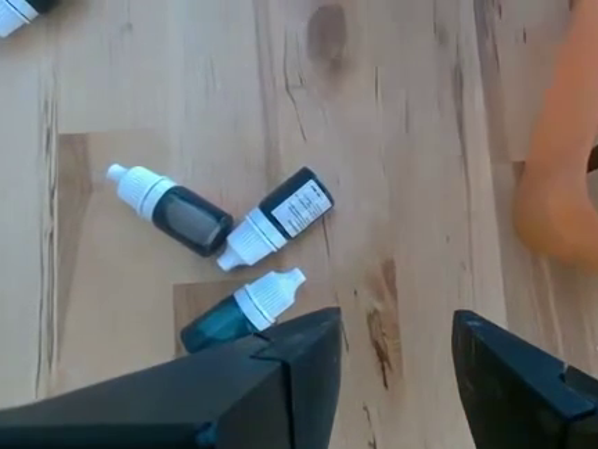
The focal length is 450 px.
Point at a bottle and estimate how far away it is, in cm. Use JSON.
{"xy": [165, 203], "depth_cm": 16.0}
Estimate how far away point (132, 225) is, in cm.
17.3
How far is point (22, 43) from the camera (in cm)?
17.7
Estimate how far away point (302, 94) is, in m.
0.184
